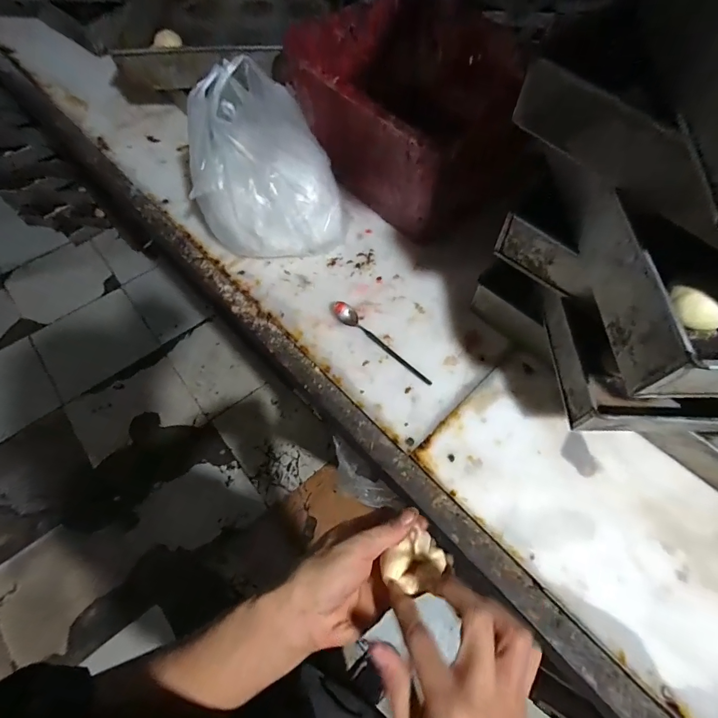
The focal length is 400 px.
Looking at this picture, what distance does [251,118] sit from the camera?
0.515 metres

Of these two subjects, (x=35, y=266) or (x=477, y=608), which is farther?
(x=35, y=266)

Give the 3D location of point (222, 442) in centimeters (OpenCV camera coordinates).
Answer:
(-46.9, 28.7, 138.8)

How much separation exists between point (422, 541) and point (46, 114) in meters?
1.604

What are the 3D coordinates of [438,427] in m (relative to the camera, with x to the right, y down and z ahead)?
(0.104, 0.089, 0.528)

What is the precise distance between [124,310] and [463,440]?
1778 millimetres

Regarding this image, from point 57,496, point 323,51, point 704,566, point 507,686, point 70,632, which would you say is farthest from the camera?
point 57,496

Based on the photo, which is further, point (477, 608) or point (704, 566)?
point (704, 566)

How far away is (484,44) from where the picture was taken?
65.7cm

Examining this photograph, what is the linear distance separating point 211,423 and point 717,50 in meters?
1.452

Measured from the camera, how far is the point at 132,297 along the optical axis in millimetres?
1729

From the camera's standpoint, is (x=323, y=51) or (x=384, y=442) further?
(x=323, y=51)

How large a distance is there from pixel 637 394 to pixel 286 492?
118.0cm

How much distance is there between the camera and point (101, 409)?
1.464 metres

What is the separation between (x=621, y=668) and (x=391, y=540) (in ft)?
1.017

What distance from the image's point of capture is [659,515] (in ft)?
1.555

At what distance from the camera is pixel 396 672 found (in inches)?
9.87

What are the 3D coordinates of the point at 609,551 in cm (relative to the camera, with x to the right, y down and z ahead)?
(28.6, 22.0, 45.9)

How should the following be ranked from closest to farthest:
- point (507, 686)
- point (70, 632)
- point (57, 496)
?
point (507, 686)
point (70, 632)
point (57, 496)

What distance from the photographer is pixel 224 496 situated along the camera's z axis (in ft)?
4.305

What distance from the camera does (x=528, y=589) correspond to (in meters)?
0.454

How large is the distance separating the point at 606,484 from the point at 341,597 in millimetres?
376

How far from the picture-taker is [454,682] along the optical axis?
236mm
